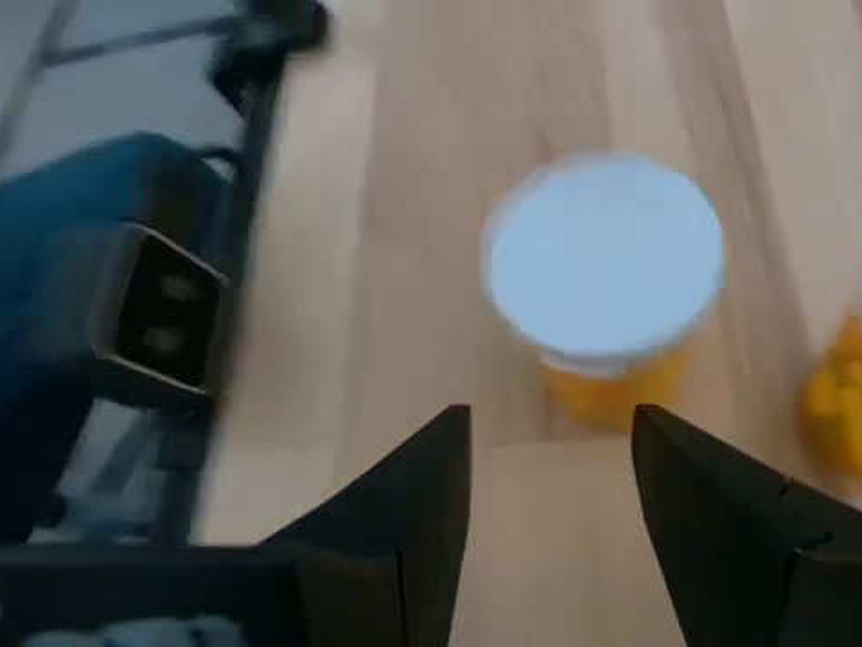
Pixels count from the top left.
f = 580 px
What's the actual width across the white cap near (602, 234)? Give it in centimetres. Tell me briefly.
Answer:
The width of the white cap near (602, 234) is 4.5 centimetres.
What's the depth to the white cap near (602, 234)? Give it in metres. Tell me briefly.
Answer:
From where the picture was taken, the white cap near (602, 234) is about 0.115 metres away.
